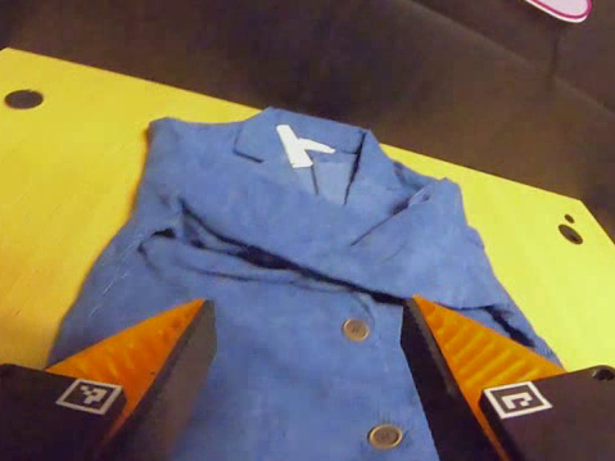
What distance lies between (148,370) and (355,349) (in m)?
0.224

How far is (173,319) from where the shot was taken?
0.129m

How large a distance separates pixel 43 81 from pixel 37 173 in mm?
233

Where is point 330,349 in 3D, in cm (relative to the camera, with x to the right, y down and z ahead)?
(1.7, 10.2, 29.4)

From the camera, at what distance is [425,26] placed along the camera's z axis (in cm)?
45.5

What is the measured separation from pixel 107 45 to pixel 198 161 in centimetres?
32.0

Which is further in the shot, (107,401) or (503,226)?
(503,226)

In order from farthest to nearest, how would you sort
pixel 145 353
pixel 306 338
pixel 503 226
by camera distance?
pixel 503 226 > pixel 306 338 > pixel 145 353

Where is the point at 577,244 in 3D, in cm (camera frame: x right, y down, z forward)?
(45.6, 4.8, 59.3)

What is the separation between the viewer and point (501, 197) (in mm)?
624

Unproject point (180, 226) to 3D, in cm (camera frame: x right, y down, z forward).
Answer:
(-10.4, -0.1, 32.8)

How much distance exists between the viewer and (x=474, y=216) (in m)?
0.546

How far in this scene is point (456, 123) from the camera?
1.923ft

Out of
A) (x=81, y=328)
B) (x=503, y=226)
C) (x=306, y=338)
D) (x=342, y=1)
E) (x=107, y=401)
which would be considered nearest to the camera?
(x=107, y=401)

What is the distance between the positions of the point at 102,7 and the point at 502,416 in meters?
0.635

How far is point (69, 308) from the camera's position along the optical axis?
25.7 centimetres

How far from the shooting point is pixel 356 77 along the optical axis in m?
0.532

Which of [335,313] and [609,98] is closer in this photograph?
[335,313]

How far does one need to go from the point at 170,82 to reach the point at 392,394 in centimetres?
54.6

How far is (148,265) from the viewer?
0.302 meters

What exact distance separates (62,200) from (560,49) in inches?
26.13

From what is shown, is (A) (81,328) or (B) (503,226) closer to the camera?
(A) (81,328)

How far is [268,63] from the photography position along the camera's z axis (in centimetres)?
52.4
